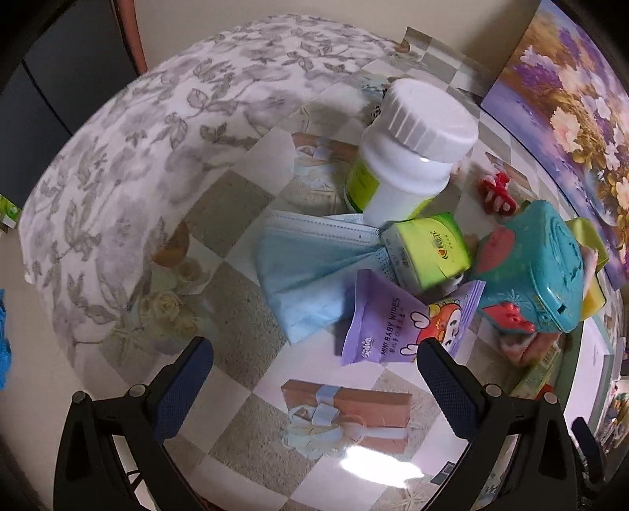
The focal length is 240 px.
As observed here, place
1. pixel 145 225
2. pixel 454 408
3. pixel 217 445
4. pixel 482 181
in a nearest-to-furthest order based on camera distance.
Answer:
pixel 454 408, pixel 217 445, pixel 145 225, pixel 482 181

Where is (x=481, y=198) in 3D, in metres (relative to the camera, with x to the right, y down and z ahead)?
(0.184, -0.078, 0.210)

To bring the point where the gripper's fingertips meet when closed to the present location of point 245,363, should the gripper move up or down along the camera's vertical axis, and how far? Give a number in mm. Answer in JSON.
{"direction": "down", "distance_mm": 27}

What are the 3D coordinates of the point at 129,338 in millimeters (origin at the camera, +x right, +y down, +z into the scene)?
(-138, 52, 138)

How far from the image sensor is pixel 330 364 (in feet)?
0.502

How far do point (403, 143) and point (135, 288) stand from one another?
20.4 cm

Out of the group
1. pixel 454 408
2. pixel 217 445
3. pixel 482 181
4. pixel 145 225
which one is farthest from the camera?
pixel 482 181

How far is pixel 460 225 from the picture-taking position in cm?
19.6

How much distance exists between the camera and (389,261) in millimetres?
163

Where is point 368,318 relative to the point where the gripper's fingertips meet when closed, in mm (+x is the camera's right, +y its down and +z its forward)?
(34, -5, 13)

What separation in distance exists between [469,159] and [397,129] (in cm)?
19.8

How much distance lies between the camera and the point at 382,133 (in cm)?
11.5

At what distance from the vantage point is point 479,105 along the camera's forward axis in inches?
10.79

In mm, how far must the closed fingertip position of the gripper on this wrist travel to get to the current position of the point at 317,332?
27

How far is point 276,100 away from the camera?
0.683 ft

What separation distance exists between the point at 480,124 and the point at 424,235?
0.291 m

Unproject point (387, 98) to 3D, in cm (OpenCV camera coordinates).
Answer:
(3.8, -8.7, 9.6)

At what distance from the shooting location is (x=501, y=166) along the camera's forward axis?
0.234m

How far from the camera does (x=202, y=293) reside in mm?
154

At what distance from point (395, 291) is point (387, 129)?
0.091 m

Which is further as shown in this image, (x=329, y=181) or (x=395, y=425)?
(x=329, y=181)

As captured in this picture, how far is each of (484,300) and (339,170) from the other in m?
0.163

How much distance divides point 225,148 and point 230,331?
0.508 feet

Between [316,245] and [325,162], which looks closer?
[316,245]

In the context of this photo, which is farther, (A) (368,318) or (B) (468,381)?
(A) (368,318)

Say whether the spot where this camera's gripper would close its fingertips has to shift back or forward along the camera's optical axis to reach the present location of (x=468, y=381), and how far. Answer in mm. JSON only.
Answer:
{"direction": "back", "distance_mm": 64}

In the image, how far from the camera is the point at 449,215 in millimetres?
167
